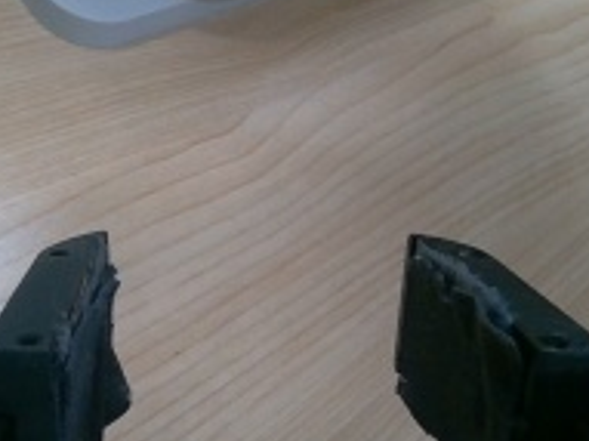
**Question:** Please compute the straight-line distance between the grey tray near 109,7 and the spot at pixel 115,124.
Options: 0.038 meters | 0.018 meters | 0.081 meters | 0.008 meters
**Answer:** 0.038 meters

**Question:** Tell me how far it is between the spot at pixel 245,266 and the spot at pixel 467,10.
Options: 0.089 meters | 0.188 meters
**Answer:** 0.188 meters

**Question:** depth of the grey tray near 109,7
Options: 0.211 meters | 0.106 meters | 0.421 meters | 0.053 meters
**Answer:** 0.211 meters

**Question:** Measure how much further back the spot at pixel 47,189 is relative to the spot at pixel 538,424.
Options: 0.053 meters | 0.105 meters
**Answer:** 0.105 meters

**Question:** Which is closer to where the photo was taken from, the spot at pixel 467,10 or the spot at pixel 131,20?
Options: the spot at pixel 467,10 | the spot at pixel 131,20
**Answer:** the spot at pixel 131,20

**Question:** depth from camera for the spot at pixel 245,266
Options: 0.206 meters | 0.362 meters
**Answer:** 0.206 meters

**Question:** Is the spot at pixel 115,124 at less than 0.1 meters from the camera?
Options: Yes | No
**Answer:** No

**Question:** How far into the scene is the spot at pixel 420,433, counting from the camera?
Options: 0.212 meters | 0.354 meters | 0.992 meters | 0.593 meters
**Answer:** 0.212 meters

